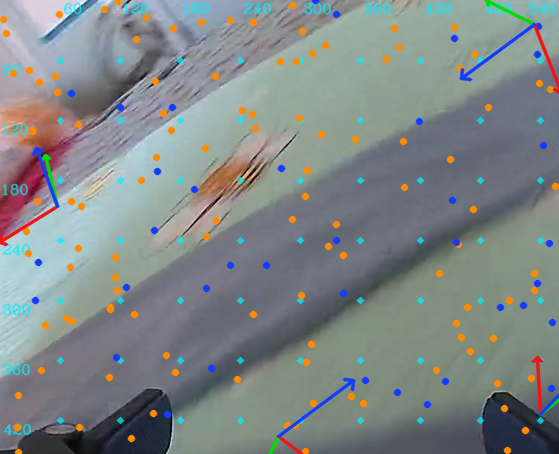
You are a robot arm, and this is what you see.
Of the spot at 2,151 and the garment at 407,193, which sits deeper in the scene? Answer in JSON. {"answer": "spot at 2,151"}
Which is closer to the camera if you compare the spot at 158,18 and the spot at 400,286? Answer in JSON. {"answer": "spot at 400,286"}
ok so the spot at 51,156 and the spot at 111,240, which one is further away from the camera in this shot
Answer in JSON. {"answer": "spot at 51,156"}
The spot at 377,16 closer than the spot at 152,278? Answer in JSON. {"answer": false}
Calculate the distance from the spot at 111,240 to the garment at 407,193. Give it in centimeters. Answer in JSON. {"answer_cm": 37.4}
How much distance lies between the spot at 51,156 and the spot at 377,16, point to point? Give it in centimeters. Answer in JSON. {"answer_cm": 108.9}
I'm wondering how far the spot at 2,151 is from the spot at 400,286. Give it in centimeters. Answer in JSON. {"answer_cm": 139.5}
